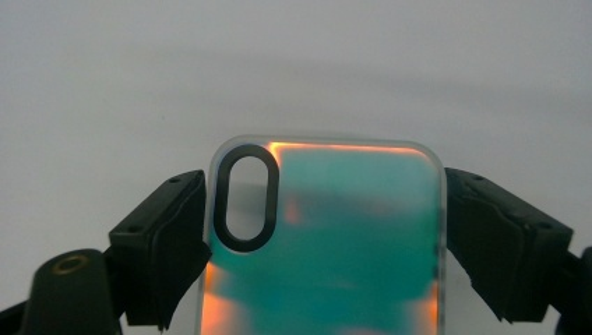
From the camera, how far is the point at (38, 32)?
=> About 15.4 centimeters from the camera.
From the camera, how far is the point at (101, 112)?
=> About 14.1 centimeters from the camera.
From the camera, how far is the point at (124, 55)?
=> About 14.9 centimeters from the camera.
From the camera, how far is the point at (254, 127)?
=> About 13.7 centimeters from the camera.
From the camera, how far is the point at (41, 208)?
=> About 12.8 centimeters from the camera.
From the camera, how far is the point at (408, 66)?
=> About 14.4 centimeters from the camera.
